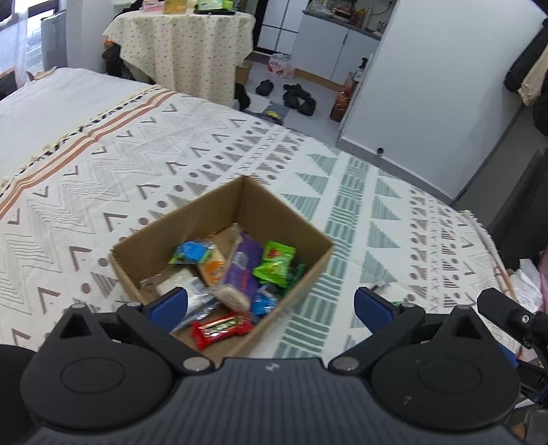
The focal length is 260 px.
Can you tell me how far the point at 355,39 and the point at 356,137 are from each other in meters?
1.335

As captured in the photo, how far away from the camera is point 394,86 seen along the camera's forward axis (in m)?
1.167

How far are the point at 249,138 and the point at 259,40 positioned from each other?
9.909 feet

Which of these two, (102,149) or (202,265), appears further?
(102,149)

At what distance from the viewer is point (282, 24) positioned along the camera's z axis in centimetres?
238.7

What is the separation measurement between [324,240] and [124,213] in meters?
0.306

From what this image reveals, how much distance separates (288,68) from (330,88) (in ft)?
1.570

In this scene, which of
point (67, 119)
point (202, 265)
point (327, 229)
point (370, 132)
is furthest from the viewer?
point (370, 132)

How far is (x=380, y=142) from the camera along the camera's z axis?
4.769ft

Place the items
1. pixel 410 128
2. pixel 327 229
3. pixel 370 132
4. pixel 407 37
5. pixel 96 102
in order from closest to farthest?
pixel 327 229 < pixel 96 102 < pixel 407 37 < pixel 410 128 < pixel 370 132

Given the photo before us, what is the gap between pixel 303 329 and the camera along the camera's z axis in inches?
12.23

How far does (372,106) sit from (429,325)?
1.555 meters

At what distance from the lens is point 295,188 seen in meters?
0.499

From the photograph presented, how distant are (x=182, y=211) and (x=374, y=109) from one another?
145.1 centimetres

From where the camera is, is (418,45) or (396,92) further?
(396,92)

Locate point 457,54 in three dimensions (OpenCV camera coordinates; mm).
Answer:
(1006, -934, 849)

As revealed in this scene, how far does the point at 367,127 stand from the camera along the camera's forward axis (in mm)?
1429

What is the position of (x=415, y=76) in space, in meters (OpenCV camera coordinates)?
(0.805, -0.845, 1.065)

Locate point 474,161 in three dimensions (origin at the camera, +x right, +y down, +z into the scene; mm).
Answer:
(1306, -422, 1203)

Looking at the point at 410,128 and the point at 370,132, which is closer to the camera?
the point at 410,128

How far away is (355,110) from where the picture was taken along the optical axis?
1388 mm

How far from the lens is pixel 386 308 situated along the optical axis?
101mm

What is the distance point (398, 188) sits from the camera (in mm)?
579
